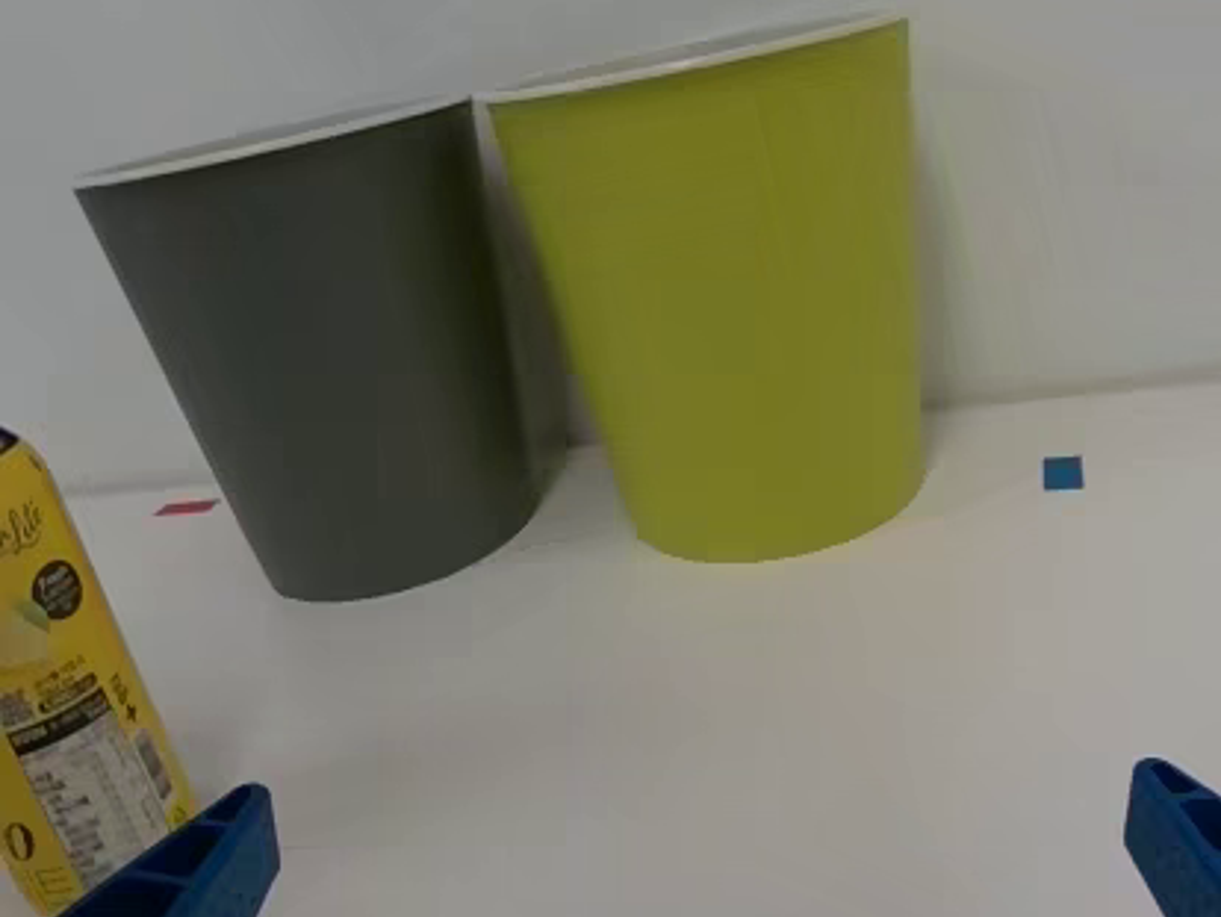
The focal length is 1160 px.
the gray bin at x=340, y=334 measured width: 16.4 cm
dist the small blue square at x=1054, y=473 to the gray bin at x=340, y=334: 35.8 cm
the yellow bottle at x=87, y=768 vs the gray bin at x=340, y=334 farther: the gray bin
